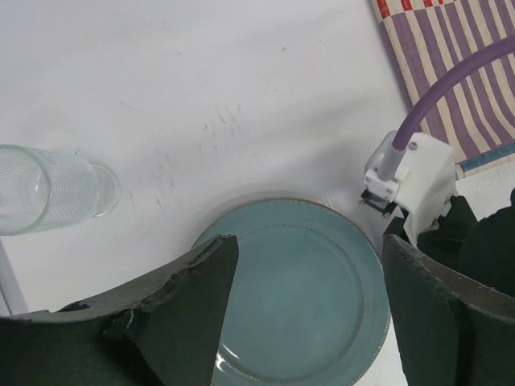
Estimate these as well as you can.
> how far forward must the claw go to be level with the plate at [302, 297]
About 3.5 in
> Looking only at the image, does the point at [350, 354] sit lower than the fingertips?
Yes
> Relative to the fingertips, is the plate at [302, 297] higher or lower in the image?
Lower
